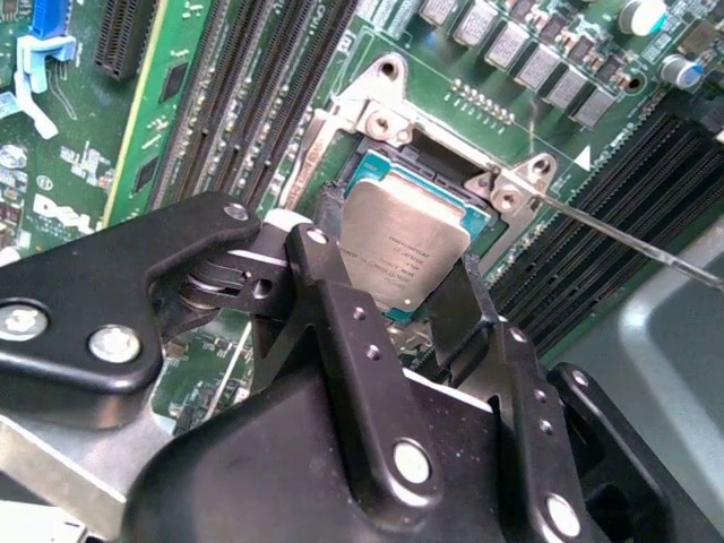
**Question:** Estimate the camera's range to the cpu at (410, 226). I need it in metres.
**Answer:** 0.141m

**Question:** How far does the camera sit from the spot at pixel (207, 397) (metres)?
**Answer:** 0.208m

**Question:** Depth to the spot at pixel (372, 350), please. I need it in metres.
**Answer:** 0.077m

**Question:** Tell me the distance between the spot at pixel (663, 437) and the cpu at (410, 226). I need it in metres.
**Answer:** 0.101m

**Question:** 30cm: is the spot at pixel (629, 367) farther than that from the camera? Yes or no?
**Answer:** no

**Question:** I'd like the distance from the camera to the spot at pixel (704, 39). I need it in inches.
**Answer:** 4.6in

